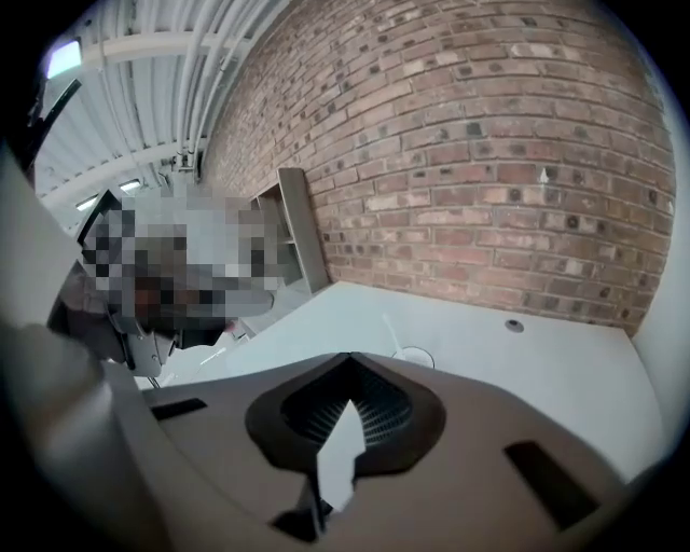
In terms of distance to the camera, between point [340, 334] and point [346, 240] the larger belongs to point [346, 240].
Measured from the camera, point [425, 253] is 19.7 in away.
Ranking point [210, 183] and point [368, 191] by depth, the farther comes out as point [210, 183].
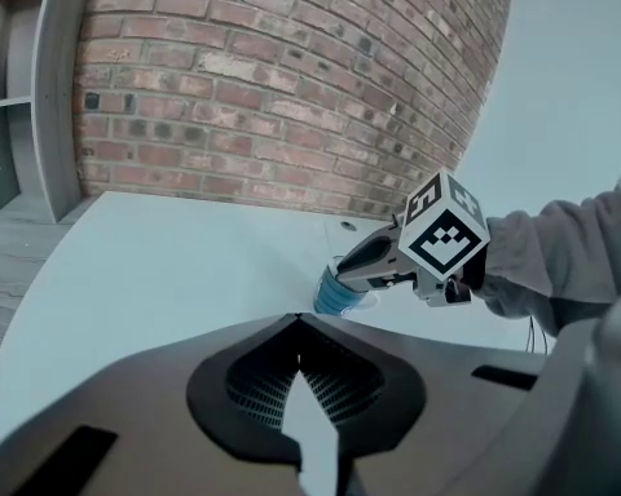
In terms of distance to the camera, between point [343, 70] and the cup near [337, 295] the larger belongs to point [343, 70].
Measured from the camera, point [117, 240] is 10.7 in away.
